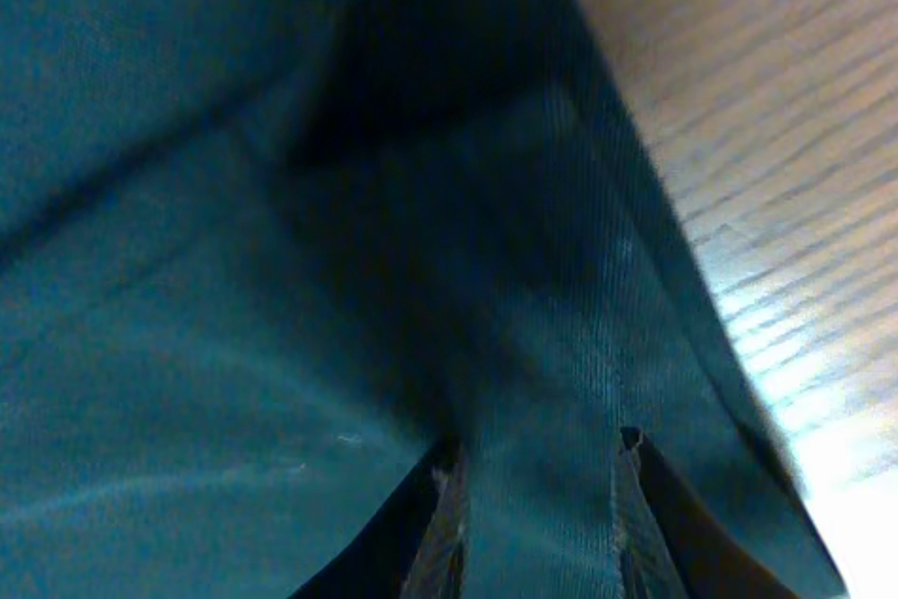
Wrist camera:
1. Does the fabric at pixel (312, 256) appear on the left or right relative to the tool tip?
left
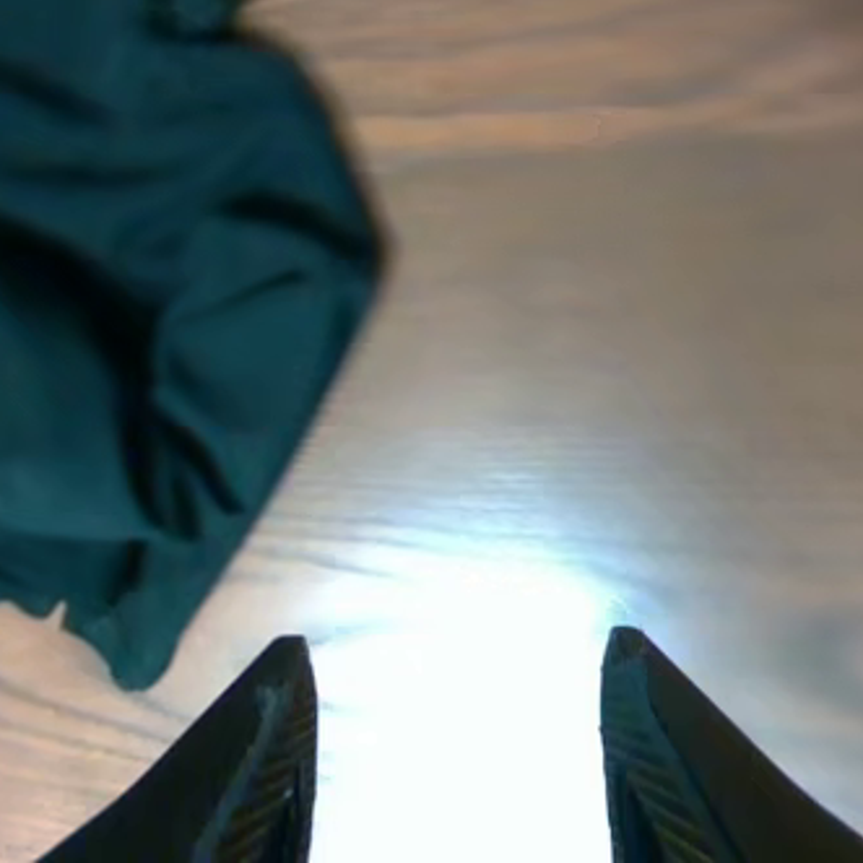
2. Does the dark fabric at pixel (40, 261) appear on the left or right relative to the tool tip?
left
